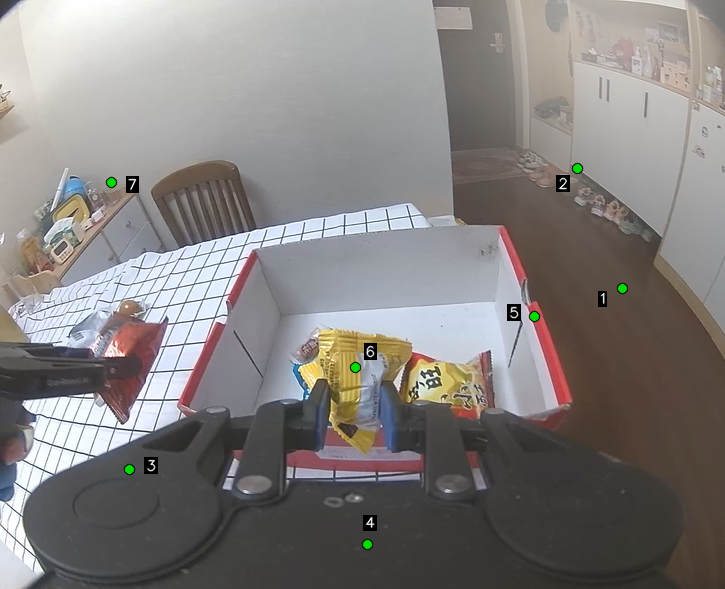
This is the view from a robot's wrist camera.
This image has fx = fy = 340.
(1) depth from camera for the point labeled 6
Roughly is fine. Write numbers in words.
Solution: Fourteen centimetres
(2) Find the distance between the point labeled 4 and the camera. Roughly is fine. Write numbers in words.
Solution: Four centimetres
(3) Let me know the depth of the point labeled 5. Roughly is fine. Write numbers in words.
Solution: Twenty-three centimetres
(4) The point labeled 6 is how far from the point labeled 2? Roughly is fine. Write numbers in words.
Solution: Two hundred fifty-three centimetres
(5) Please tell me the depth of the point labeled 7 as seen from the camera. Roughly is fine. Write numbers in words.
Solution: One hundred nine centimetres
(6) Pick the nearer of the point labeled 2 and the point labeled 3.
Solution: The point labeled 3
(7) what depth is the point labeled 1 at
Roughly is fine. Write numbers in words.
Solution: One hundred twenty-seven centimetres
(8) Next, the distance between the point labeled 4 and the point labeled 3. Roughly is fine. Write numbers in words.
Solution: Five centimetres
